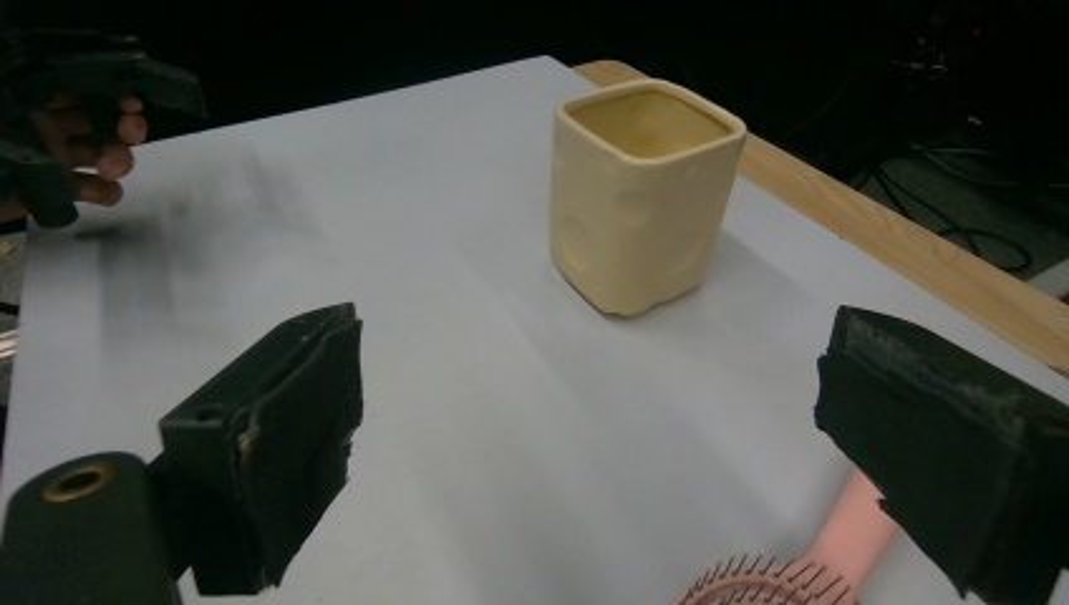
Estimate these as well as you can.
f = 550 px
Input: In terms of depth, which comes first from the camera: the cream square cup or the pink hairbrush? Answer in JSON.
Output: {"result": "pink hairbrush"}
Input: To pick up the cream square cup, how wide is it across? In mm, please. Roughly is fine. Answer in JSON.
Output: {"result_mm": 98}
